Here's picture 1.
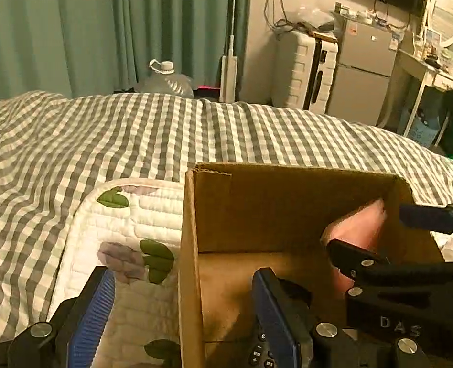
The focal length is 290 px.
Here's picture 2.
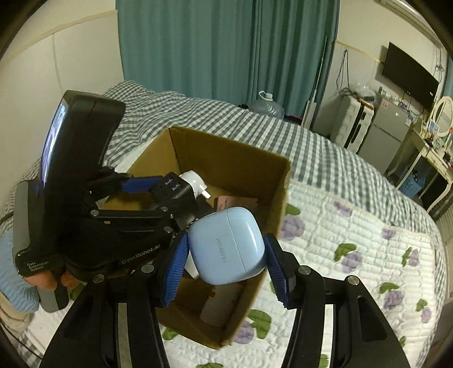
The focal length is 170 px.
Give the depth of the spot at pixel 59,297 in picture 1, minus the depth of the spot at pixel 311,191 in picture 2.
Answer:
-10.1 cm.
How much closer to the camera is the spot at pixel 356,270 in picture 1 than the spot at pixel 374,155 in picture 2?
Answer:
106.5 cm.
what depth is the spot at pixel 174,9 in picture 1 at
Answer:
173.2 cm.
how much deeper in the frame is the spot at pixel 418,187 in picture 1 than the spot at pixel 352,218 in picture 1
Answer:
14.8 cm.
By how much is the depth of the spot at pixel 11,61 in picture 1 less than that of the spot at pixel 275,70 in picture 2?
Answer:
81.9 cm.
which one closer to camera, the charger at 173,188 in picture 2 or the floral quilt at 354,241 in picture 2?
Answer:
The charger.
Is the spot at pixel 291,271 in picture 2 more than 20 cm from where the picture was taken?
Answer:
No.
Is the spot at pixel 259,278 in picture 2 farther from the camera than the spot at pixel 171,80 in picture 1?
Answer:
No.
